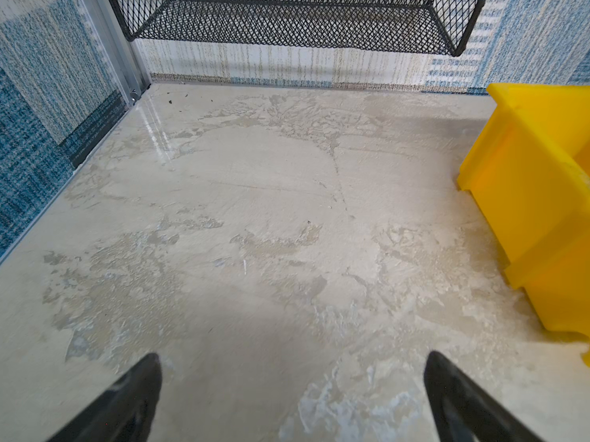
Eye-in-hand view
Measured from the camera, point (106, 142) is 11 inches away.
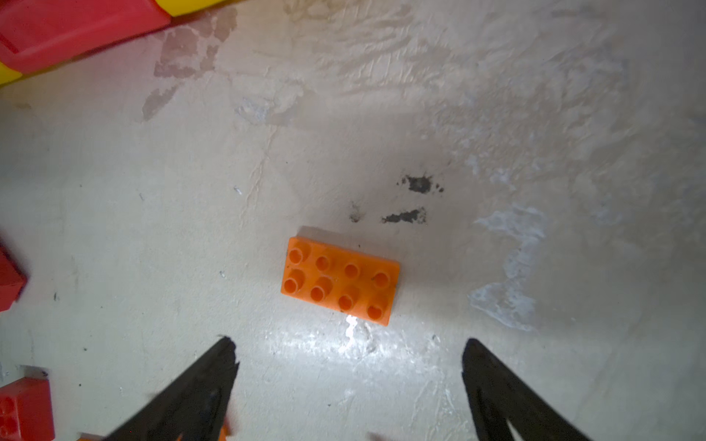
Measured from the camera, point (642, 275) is 4 inches away.
